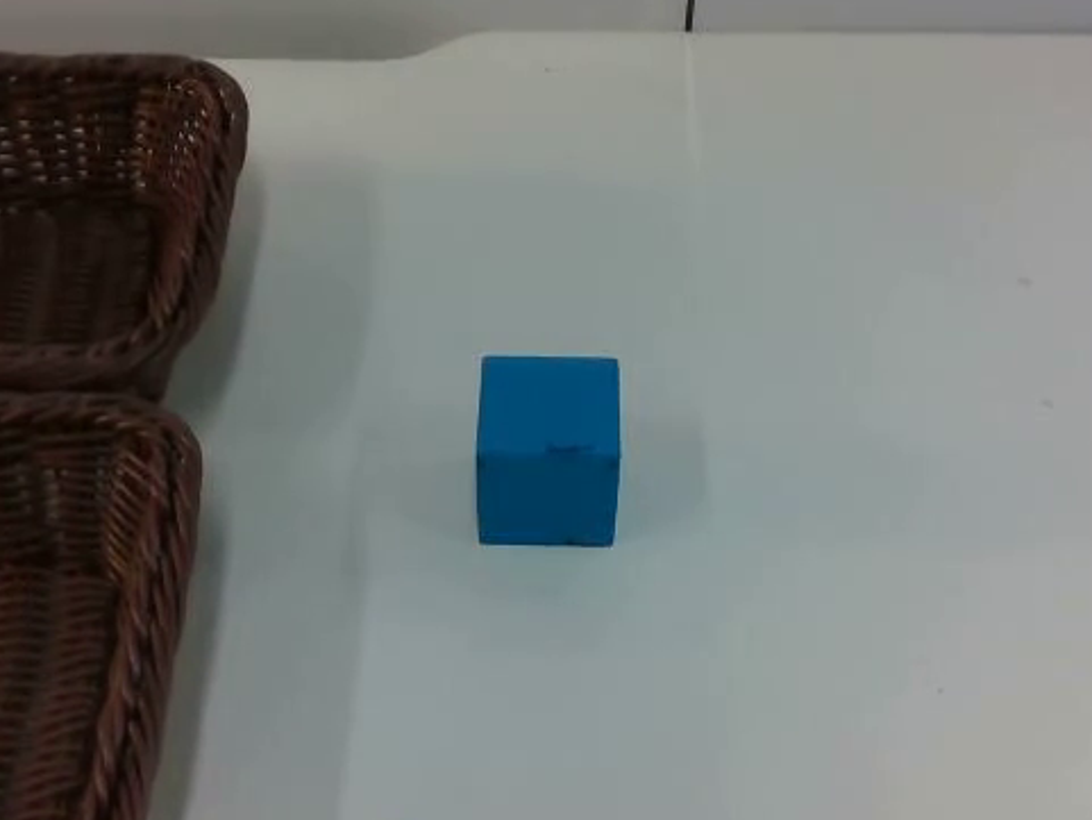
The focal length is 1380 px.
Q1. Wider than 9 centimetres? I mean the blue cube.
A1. no

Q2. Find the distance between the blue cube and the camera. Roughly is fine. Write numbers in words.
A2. forty-seven centimetres

